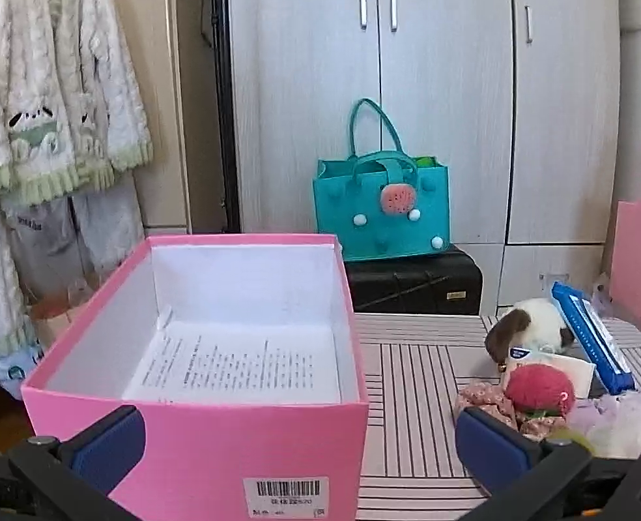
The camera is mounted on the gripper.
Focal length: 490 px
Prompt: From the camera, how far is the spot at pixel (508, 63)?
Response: 109.7 cm

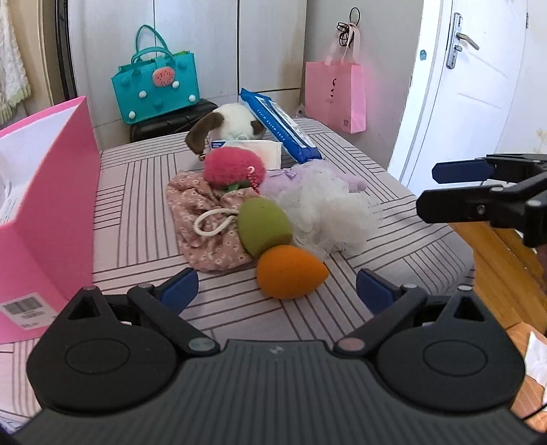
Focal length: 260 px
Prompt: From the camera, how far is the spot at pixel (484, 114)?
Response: 83.1 cm

